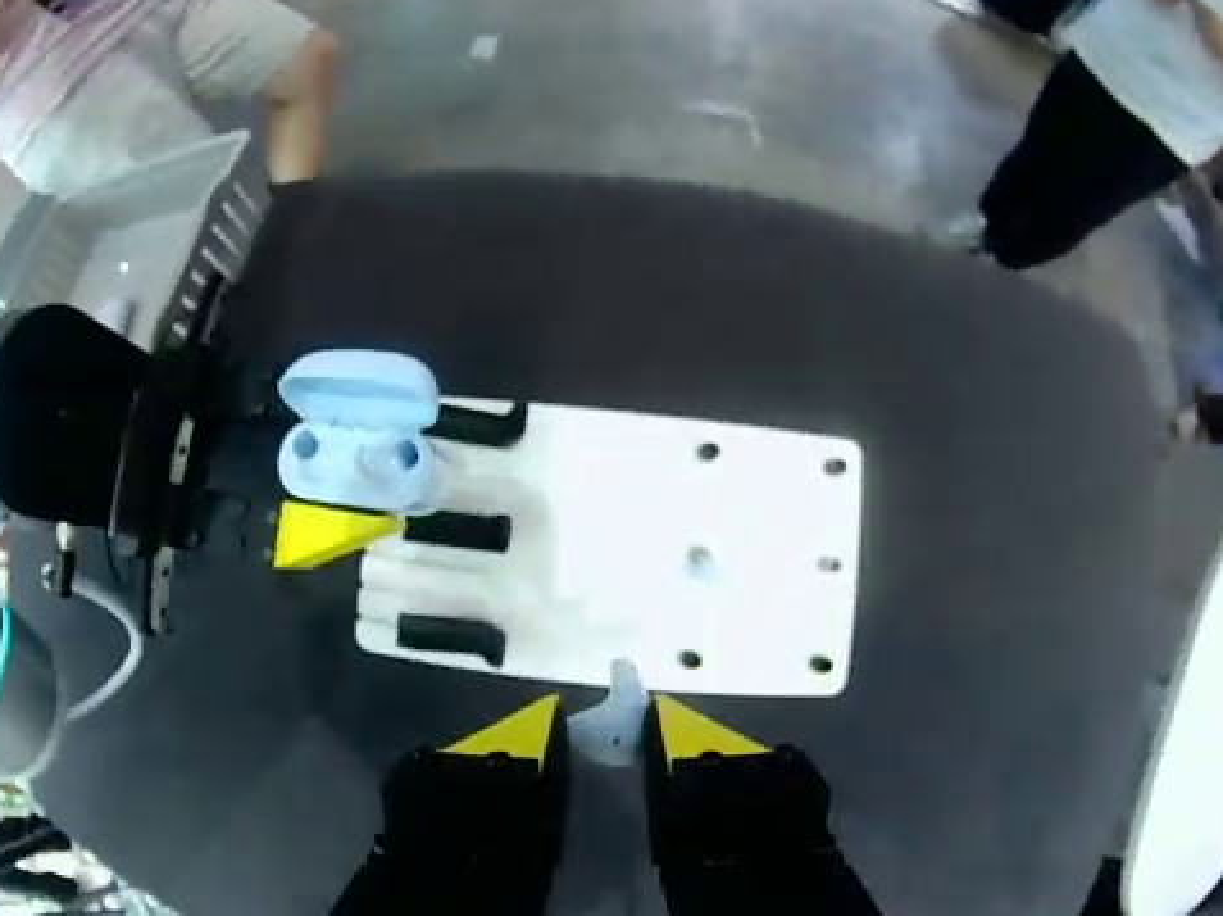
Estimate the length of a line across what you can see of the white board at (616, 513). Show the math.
Actual size ~ 15.8 cm
Edges: (599, 686), (626, 413)
Size in the image = sqrt((626 - 599)**2 + (686 - 413)**2) = 274 px
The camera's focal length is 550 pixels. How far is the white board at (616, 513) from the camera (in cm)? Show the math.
Distance = focal length * actual size / size in the image = 550 * 15.8 / 274 = 31.7 cm
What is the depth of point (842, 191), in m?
1.16
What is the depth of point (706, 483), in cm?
31.1
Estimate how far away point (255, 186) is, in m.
0.29
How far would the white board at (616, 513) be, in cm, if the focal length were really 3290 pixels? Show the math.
Distance = focal length * actual size / size in the image = 3290 * 15.8 / 274 = 189.7 cm
